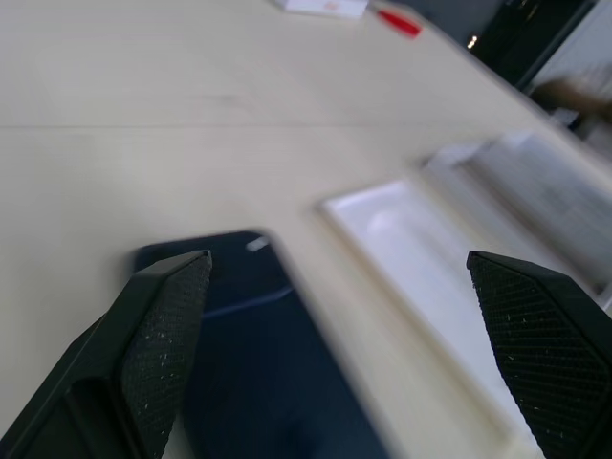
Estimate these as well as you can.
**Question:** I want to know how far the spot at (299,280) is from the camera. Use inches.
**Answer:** ~7.8 in

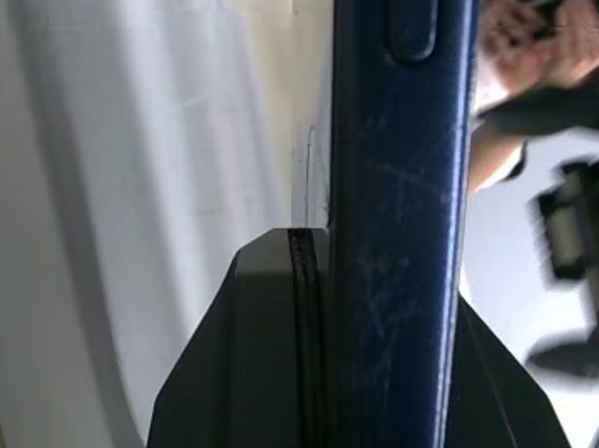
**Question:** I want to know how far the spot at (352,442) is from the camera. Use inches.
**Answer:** ~2.3 in

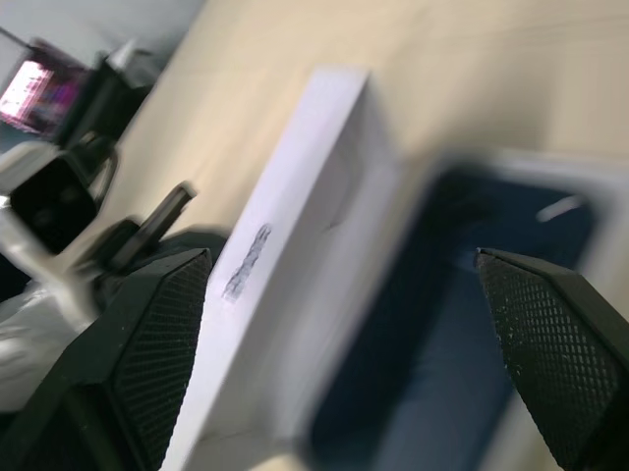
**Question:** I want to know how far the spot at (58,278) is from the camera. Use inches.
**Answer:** ~7.8 in

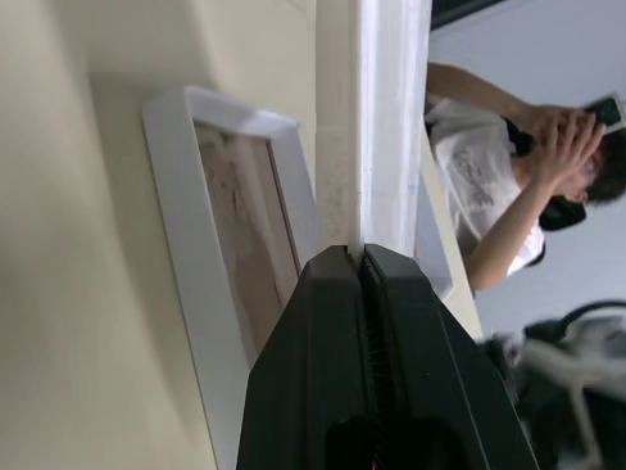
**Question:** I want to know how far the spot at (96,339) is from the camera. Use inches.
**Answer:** ~5.7 in

